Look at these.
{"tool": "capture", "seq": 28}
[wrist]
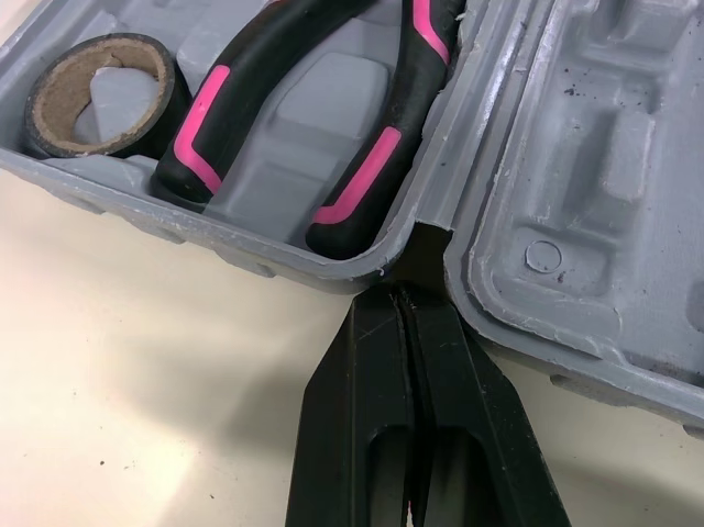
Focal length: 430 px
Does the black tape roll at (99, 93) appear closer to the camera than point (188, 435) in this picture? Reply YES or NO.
NO
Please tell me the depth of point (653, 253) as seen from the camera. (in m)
0.089 metres
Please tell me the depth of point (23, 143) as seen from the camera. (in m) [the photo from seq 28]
0.116 metres
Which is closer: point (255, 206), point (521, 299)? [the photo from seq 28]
Point (521, 299)
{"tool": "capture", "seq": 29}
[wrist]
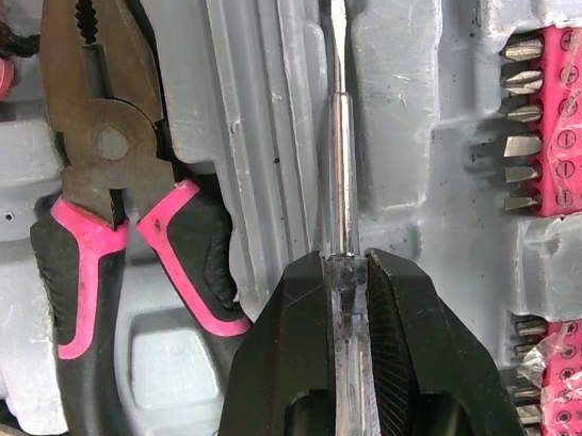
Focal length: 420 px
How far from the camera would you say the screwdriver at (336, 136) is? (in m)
0.099 metres
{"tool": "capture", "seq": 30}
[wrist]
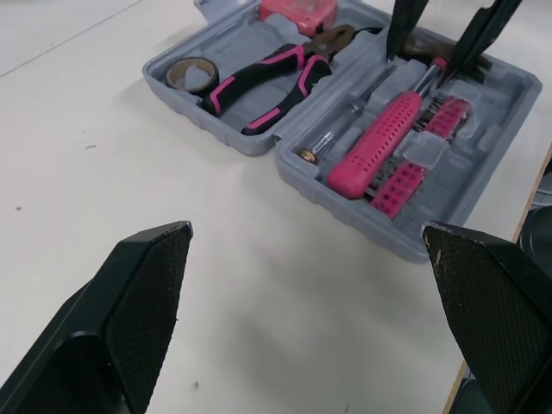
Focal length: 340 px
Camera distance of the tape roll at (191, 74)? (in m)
0.270 metres
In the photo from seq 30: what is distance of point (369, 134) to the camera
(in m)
0.226 metres
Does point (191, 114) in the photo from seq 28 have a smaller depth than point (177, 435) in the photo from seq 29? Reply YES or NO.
YES
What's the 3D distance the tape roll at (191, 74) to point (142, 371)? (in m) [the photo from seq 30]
0.249 metres
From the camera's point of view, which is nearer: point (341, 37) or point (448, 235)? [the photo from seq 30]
Point (448, 235)
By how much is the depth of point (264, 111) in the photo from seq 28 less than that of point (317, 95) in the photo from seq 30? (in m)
0.136 metres
